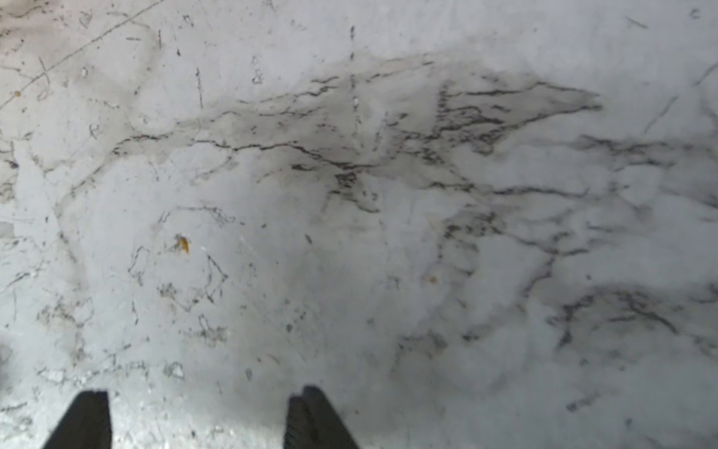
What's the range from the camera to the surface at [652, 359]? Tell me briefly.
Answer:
About 16 centimeters from the camera.
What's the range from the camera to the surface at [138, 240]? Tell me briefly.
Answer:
About 15 centimeters from the camera.
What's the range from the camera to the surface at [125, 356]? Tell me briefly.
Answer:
About 15 centimeters from the camera.
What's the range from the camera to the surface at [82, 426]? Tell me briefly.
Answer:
About 8 centimeters from the camera.
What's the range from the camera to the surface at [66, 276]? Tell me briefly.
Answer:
About 15 centimeters from the camera.
